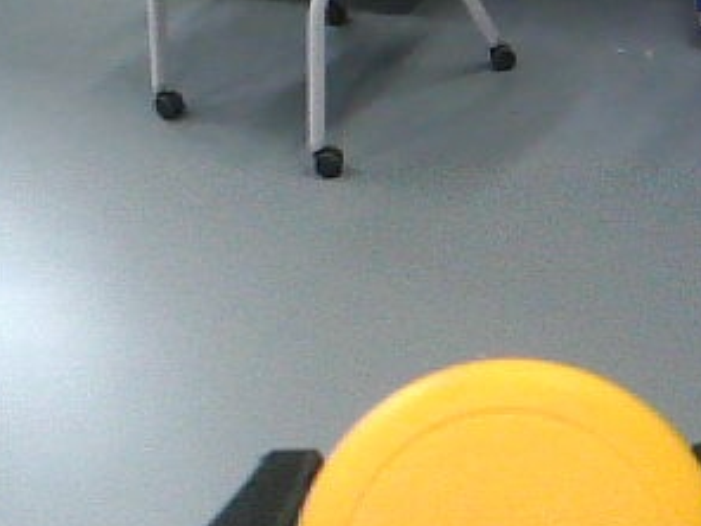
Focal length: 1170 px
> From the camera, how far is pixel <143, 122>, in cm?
243.9 cm
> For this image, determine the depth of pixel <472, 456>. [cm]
9.9 cm
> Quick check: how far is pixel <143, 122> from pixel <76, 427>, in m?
0.906 m
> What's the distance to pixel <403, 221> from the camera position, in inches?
79.7 in
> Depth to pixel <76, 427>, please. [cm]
169.5 cm
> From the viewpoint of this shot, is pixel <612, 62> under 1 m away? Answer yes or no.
No
